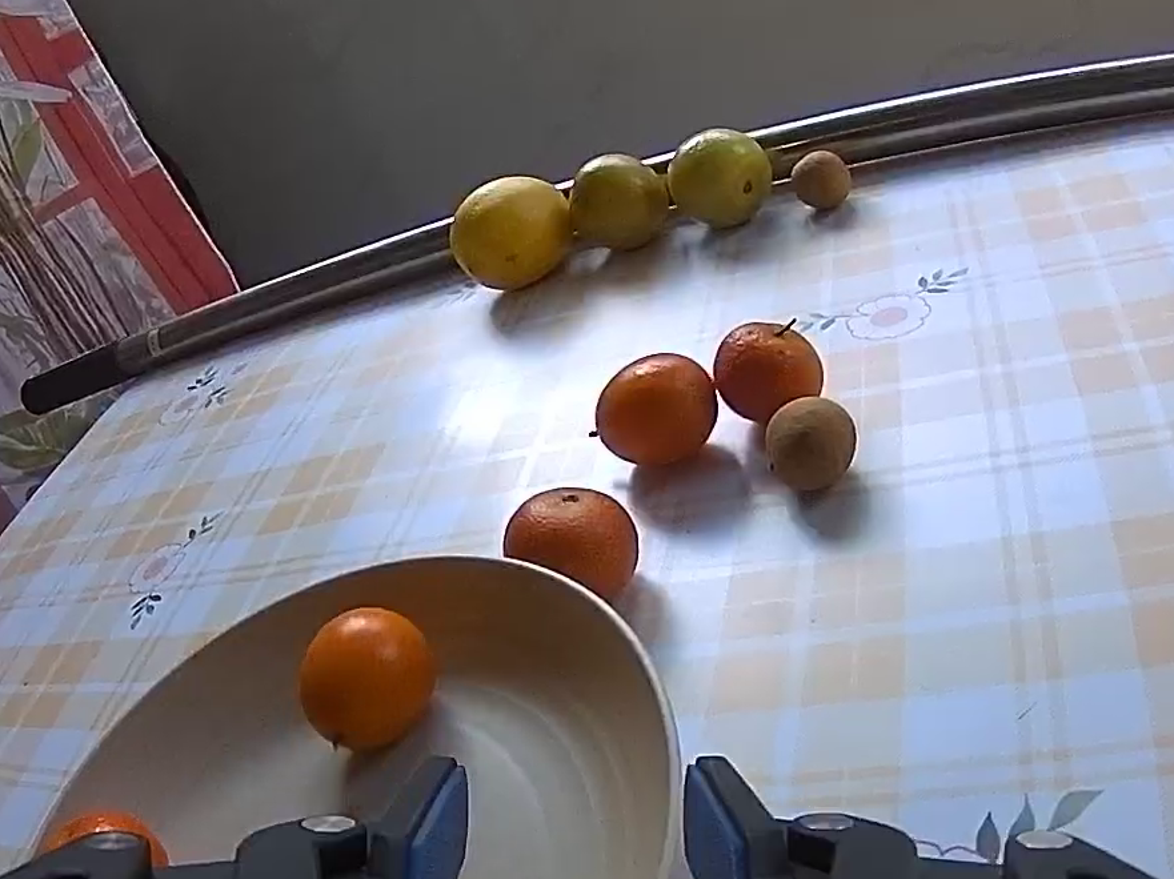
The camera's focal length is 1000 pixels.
Let's figure out how wide the small brown fruit at (x=813, y=433) is. [millimetres]
=> 26 mm.
open gripper how much for the orange at (x=369, y=667)?
(1) 60 mm
(2) 141 mm
(3) 92 mm
(4) 40 mm
=> 4
From where this photo was taken, how far away is the small brown fruit at (x=813, y=433)?
(1) 273 mm
(2) 425 mm
=> 1
